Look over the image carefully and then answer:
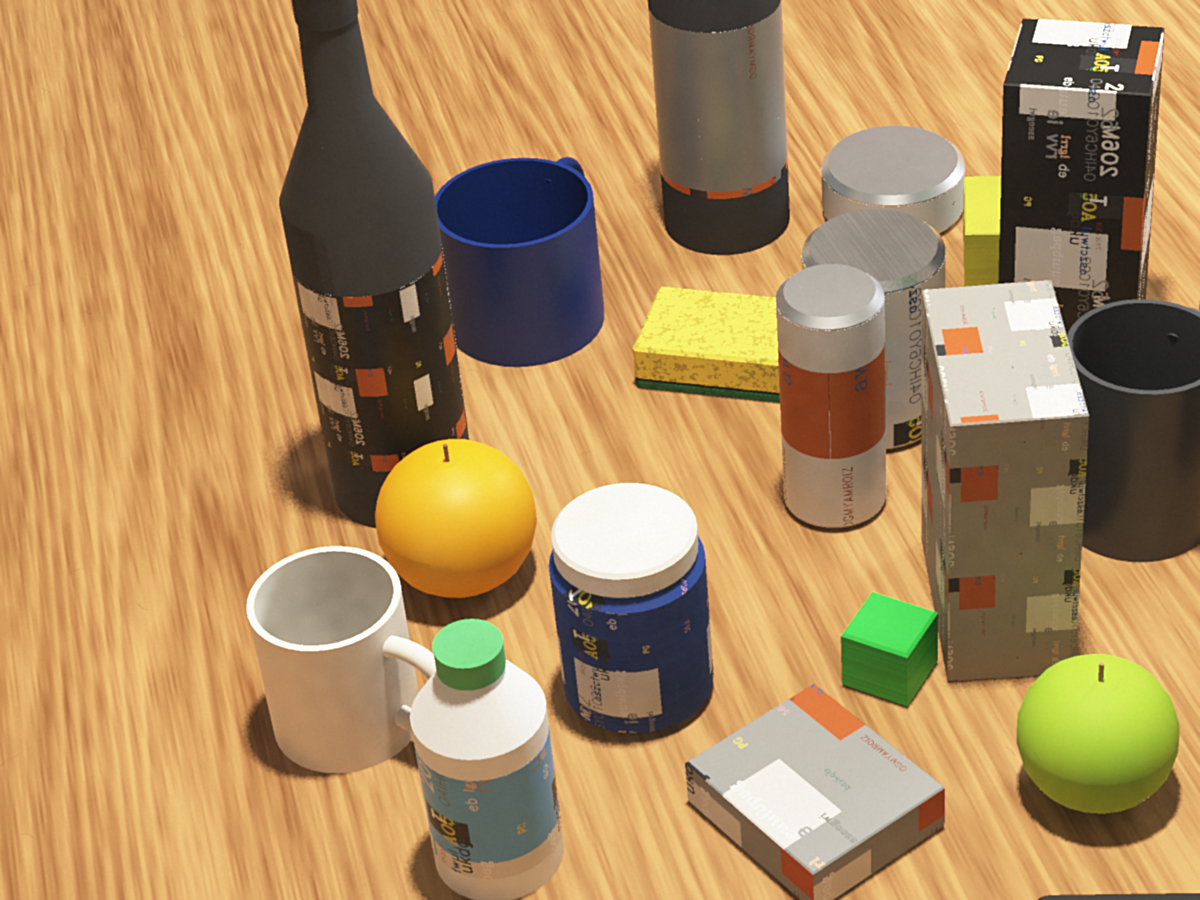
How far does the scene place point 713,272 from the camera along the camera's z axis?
4.861ft

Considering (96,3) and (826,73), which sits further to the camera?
(96,3)

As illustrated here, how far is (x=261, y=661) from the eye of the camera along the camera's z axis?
45.86 inches

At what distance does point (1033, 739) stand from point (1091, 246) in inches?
12.77

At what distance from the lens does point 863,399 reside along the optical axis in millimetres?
1242

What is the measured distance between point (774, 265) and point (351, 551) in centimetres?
39.9

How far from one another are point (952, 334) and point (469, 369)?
0.360 meters

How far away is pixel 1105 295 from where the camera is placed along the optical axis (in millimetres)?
1337

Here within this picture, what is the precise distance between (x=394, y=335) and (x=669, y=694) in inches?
9.00

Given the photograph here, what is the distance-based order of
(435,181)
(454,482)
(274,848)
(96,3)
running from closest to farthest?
(274,848)
(454,482)
(435,181)
(96,3)

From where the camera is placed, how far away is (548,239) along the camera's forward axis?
1376 mm

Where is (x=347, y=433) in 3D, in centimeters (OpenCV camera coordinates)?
(-12.9, -0.8, 128.7)

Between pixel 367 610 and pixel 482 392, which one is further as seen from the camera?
pixel 482 392

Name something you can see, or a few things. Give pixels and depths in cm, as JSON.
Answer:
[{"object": "box", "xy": [1080, 160], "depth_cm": 128.9}, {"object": "sponge", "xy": [709, 345], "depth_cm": 137.8}]

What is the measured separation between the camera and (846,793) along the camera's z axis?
3.660 ft

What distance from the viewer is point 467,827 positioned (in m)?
1.088

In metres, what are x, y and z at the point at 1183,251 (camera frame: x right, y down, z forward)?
(0.338, -0.115, 1.461)

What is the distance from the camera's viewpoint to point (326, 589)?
120.5cm
